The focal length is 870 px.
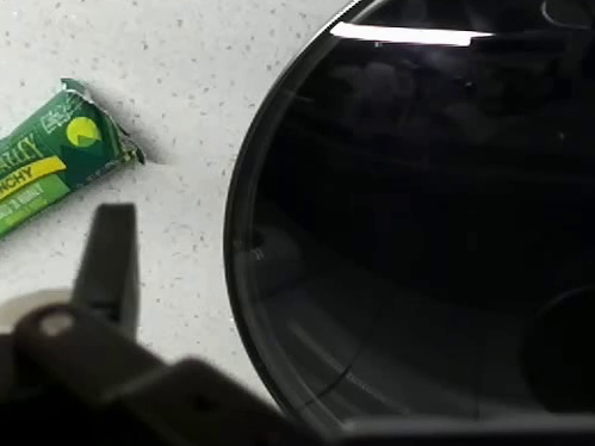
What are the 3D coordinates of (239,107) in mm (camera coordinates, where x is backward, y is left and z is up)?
(-399, 27, 53)

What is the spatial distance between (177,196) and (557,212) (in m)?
0.176

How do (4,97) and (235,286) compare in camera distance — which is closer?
(235,286)

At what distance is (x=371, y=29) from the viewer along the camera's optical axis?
318 mm

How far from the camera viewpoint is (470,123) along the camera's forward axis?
38.7 centimetres

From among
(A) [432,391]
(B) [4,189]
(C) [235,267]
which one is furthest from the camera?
(A) [432,391]

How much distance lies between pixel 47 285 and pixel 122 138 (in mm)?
107

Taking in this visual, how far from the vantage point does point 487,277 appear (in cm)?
41.9

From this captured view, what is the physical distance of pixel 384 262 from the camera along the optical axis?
1.379ft

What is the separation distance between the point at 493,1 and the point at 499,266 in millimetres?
124

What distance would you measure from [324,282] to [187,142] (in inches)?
3.64

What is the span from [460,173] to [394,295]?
0.069 metres

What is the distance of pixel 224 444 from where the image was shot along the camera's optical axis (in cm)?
8.6

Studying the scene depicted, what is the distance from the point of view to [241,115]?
0.401 metres

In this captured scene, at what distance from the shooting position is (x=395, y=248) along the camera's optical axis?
41.7 cm

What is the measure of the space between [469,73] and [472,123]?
0.076ft

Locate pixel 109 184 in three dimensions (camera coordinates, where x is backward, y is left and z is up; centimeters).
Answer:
(-42.6, 9.4, 1.9)

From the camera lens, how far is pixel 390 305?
428 mm

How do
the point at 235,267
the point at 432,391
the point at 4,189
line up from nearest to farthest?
the point at 235,267 < the point at 4,189 < the point at 432,391

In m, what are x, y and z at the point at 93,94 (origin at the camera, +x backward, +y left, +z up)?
(-0.403, 0.097, 0.061)

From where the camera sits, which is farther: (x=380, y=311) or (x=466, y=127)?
(x=380, y=311)

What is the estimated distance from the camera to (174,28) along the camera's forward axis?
384 millimetres
